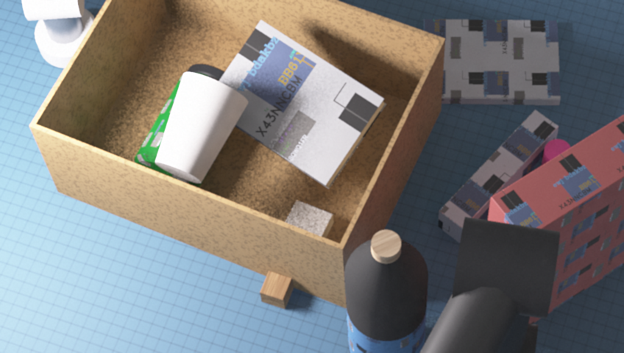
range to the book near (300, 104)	5.8 ft
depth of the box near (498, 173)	6.0 ft
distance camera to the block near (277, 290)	5.8 ft
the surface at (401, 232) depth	6.0 ft
